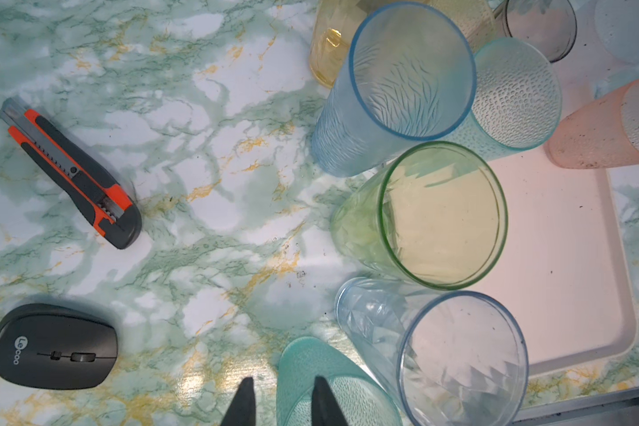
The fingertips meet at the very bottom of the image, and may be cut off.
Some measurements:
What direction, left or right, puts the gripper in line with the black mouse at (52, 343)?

left

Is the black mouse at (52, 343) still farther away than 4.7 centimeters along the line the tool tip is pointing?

yes

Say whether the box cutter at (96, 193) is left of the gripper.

yes

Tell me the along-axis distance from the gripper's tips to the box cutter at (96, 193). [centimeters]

approx. 19 centimeters

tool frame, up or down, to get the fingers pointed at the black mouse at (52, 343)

down

